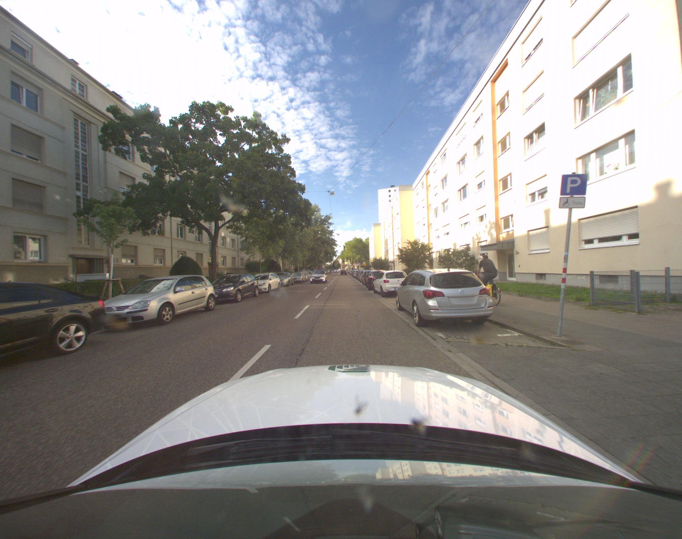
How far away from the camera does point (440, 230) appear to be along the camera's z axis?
3134cm

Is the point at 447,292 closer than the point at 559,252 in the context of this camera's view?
Yes

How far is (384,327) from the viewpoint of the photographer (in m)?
6.68

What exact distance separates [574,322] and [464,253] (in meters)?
16.8

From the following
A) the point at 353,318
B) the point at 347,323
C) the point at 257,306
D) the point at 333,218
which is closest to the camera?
the point at 347,323

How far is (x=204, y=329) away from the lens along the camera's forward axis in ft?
21.7

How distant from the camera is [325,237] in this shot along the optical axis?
70087mm

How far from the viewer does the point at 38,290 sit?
15.2 ft

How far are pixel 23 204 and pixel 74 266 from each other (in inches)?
178

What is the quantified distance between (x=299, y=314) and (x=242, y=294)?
596 centimetres

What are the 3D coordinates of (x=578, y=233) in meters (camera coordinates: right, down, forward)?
(10.74, -1.57, 11.80)

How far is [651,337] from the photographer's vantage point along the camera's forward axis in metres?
4.74

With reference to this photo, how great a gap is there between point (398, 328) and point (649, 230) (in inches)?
392

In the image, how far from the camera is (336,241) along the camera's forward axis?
70.1m

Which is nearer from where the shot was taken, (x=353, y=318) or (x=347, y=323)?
(x=347, y=323)

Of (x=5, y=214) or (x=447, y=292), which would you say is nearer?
(x=447, y=292)

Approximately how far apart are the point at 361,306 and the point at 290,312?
9.58ft

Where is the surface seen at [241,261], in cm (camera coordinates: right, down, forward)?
(-1910, -122, 4684)

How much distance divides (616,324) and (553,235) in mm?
9347

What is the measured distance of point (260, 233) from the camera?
31201 mm

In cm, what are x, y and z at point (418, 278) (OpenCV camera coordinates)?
(176, 25, 618)

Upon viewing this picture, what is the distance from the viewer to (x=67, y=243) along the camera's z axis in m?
17.1

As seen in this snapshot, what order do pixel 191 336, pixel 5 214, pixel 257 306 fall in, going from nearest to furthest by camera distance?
pixel 191 336 < pixel 257 306 < pixel 5 214
